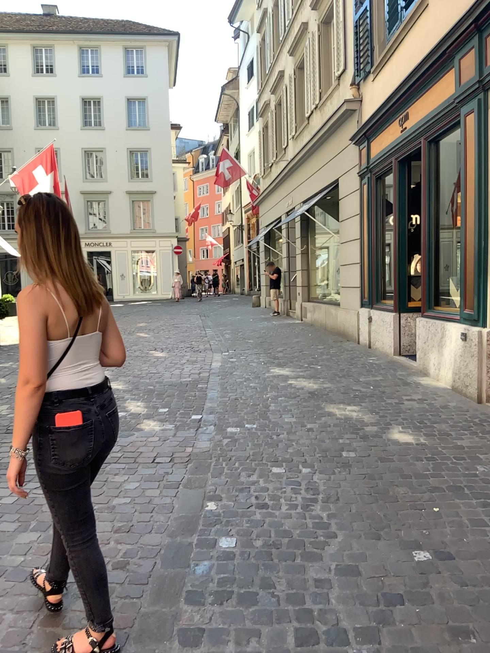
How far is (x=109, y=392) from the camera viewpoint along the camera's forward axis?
1908 millimetres

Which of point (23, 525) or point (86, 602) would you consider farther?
point (23, 525)

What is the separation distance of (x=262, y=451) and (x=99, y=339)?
2.27 m

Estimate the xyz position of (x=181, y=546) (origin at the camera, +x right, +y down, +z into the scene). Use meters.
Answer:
(-0.31, 1.05, 2.59)

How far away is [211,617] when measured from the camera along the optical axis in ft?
6.83

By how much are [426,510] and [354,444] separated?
1134 millimetres

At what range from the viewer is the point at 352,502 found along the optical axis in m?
3.04

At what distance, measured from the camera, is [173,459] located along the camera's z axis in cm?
379

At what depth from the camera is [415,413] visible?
4.70 metres

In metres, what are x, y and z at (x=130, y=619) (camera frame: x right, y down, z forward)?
(-0.44, 1.12, 2.08)

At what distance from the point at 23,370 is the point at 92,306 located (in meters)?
0.30

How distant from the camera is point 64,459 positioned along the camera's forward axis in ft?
5.61

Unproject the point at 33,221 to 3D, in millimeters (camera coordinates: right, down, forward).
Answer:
(-655, -316, 1679)

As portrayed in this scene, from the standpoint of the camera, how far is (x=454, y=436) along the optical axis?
406cm

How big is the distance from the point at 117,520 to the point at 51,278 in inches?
65.2

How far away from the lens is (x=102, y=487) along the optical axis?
3.33m

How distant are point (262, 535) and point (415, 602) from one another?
31.6 inches

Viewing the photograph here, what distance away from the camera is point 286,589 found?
7.36ft

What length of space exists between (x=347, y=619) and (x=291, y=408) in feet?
9.70
